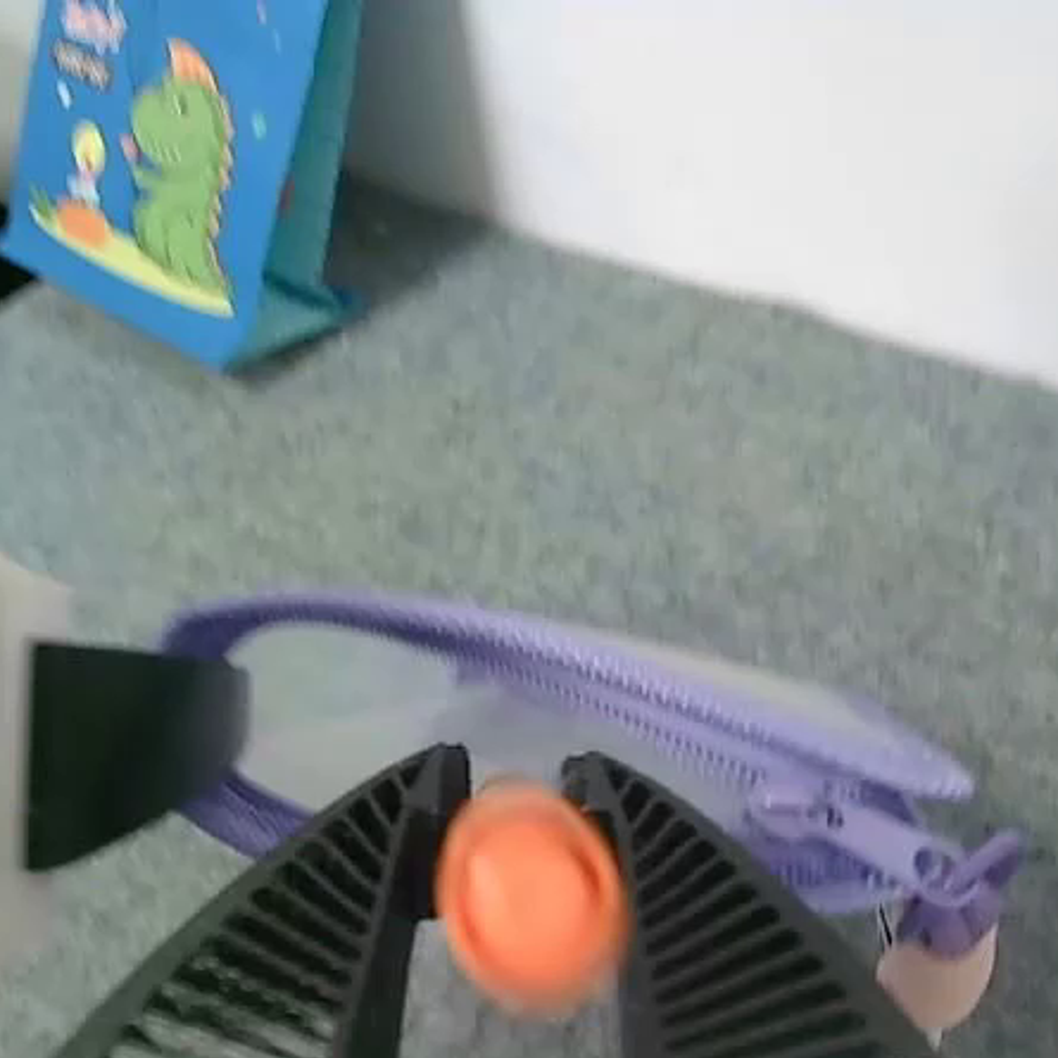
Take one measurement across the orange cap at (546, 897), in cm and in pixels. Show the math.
True size ~ 1.8 cm
Opposite edges: (438, 897), (624, 897)
Size in the image = 624 - 438 = 186 px
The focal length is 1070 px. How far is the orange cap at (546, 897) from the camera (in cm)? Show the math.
Distance from the camera = focal length * true size / size in the image = 1070 * 1.8 / 186 = 10.4 cm
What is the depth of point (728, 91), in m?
0.435
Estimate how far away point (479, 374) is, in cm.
48.5
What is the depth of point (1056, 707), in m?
0.335
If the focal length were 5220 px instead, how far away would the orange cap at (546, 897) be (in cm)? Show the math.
Distance from the camera = focal length * true size / size in the image = 5220 * 1.8 / 186 = 50.5 cm
